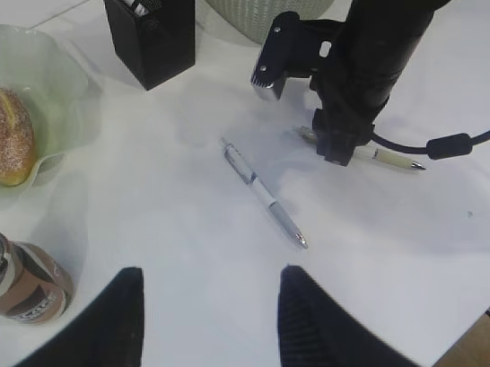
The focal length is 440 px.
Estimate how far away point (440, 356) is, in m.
0.40
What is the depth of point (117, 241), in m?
0.44
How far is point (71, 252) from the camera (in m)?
0.44
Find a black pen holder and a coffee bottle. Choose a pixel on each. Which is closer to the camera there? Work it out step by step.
Black pen holder: at (153, 43), depth ≈ 47.1 cm
Coffee bottle: at (18, 281), depth ≈ 31.7 cm
Comparison: 31.7 < 47.1
Closer: coffee bottle
